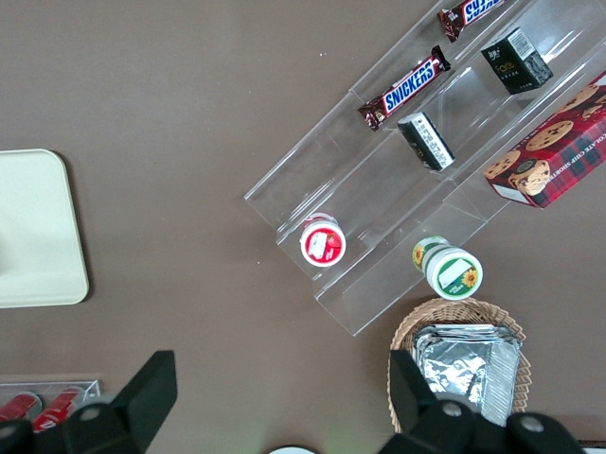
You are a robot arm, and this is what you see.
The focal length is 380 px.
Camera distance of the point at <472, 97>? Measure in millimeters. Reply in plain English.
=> About 563 millimeters from the camera.
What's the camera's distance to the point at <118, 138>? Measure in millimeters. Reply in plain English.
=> Its depth is about 578 millimeters.
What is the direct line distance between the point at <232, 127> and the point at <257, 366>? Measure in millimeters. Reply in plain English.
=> Roughly 414 millimeters.
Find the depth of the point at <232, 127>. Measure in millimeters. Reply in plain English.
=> Roughly 574 millimeters.
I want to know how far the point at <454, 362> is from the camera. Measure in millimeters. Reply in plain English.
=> Maybe 595 millimeters.
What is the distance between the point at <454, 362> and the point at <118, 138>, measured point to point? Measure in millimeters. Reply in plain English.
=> About 628 millimeters.
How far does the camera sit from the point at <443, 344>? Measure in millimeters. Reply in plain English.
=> Approximately 592 millimeters.
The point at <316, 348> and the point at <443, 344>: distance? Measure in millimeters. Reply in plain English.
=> It's about 211 millimeters.
